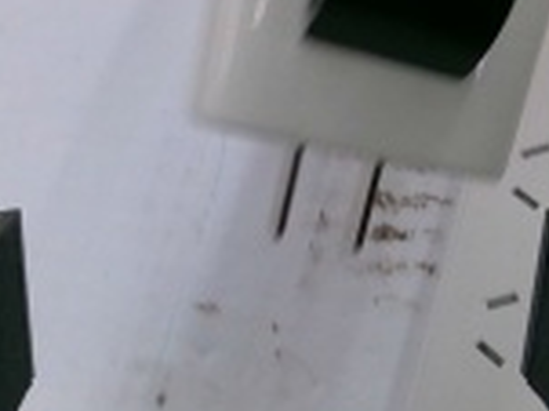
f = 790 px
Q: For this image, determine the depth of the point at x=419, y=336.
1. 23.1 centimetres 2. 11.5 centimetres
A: 1
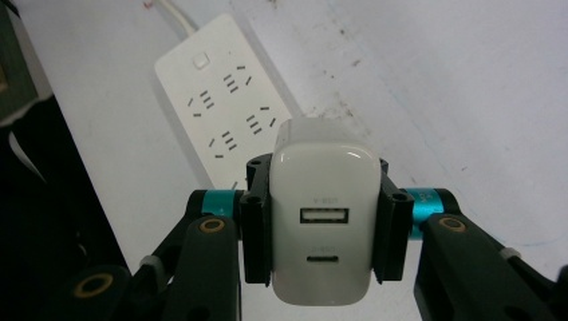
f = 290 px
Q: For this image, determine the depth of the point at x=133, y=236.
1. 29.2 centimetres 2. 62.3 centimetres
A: 1
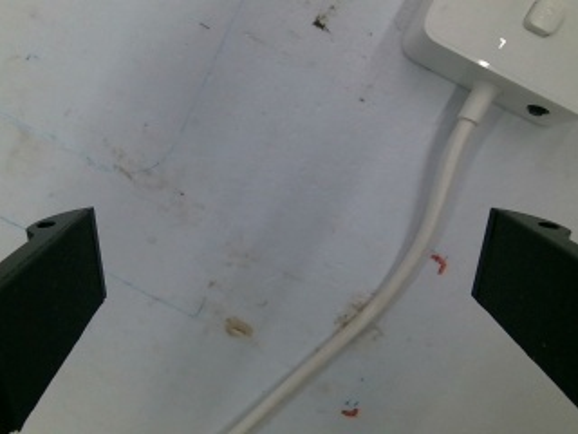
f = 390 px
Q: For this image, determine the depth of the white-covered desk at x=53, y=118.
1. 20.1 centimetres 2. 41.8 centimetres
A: 1
